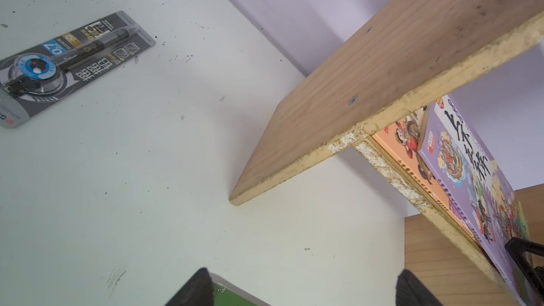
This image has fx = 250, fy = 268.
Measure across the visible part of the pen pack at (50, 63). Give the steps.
True size ~ 6.1 cm
Opposite edges: (42, 43), (64, 97)
Size in the image = sqrt((64 - 42)**2 + (97 - 43)**2) = 58 px
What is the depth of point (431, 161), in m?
0.231
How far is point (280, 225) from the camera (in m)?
0.368
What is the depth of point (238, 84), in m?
0.421
